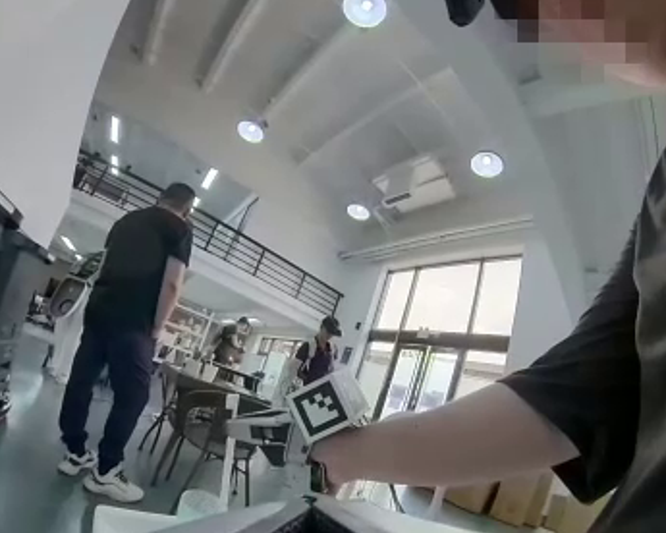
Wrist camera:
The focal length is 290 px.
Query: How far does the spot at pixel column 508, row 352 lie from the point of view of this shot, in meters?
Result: roughly 4.092 m
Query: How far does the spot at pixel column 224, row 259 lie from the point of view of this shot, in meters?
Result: roughly 5.844 m
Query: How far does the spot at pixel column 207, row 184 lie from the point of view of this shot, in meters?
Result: roughly 6.700 m
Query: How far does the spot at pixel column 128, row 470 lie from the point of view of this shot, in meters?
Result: roughly 1.113 m
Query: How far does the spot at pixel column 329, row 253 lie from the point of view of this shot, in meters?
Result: roughly 7.312 m
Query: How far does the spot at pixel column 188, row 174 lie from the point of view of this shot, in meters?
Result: roughly 6.712 m
